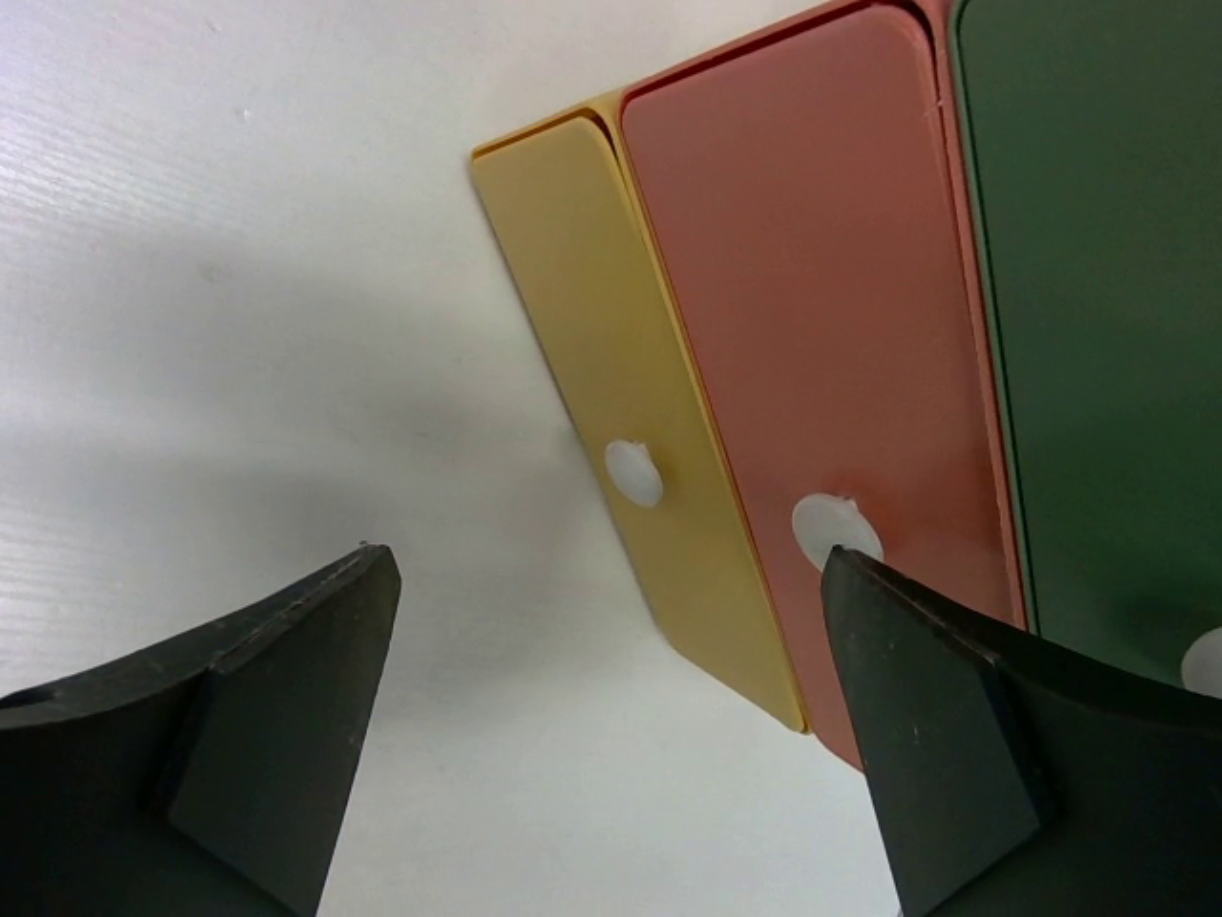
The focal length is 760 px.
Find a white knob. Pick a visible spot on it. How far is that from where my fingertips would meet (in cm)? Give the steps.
Where the fingertips would meet: pixel (604, 561), depth ≈ 14.9 cm
White knob: pixel (631, 467), depth ≈ 20.7 cm
Ahead = object depth - fingertip depth = 20.7 - 14.9 = 5.8 cm
Right of the fingertips ≈ 0.7 cm
Down from the fingertips ≈ -1.8 cm
Total distance = √(ahead² + right² + down²) = √(5.8² + 0.7² + (-1.8)²) = 6.1 cm
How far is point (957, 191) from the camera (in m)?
0.10
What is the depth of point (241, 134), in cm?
17.8
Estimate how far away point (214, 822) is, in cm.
8.3
